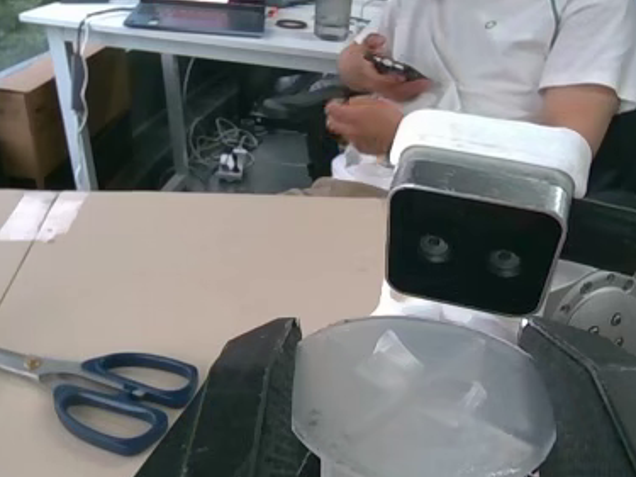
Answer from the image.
### How far away does the spot at pixel (x=528, y=46) sit from the point where this was shot?
The distance between the lens and the spot at pixel (x=528, y=46) is 102 cm.

### depth of the seated person at pixel (x=487, y=28) relative to the spot at pixel (x=50, y=415), how much more
Behind the spot at pixel (x=50, y=415), at a greater camera distance, sits the seated person at pixel (x=487, y=28), by 67 cm.

### What's the camera's distance to the spot at pixel (x=7, y=95)?
From the viewpoint of this photo, the spot at pixel (x=7, y=95) is 154 cm away.

### Report the depth value at the spot at pixel (x=36, y=353).
Along the camera's viewing axis, the spot at pixel (x=36, y=353) is 44 cm out.

### Quick check: how far is the spot at pixel (x=36, y=353) from the seated person at pixel (x=487, y=28)?
In the real scene, the spot at pixel (x=36, y=353) and the seated person at pixel (x=487, y=28) are separated by 86 cm, point to point.

### Which is the closer of the two, the spot at pixel (x=194, y=365) or the spot at pixel (x=402, y=252)?
The spot at pixel (x=194, y=365) and the spot at pixel (x=402, y=252) differ in depth, and the closer of them is the spot at pixel (x=402, y=252).

